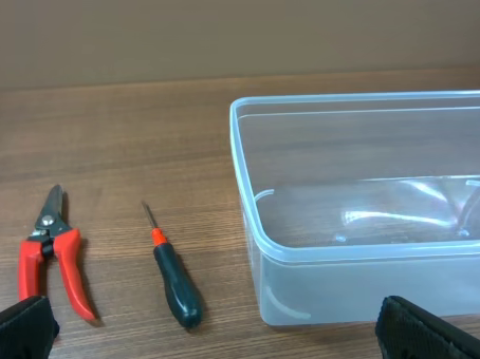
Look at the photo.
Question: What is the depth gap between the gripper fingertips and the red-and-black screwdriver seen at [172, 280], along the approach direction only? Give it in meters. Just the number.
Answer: 0.134

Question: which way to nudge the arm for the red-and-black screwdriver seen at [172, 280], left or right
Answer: left

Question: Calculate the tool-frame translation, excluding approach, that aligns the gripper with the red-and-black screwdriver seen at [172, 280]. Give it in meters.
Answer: left: 0.034, down: 0.104

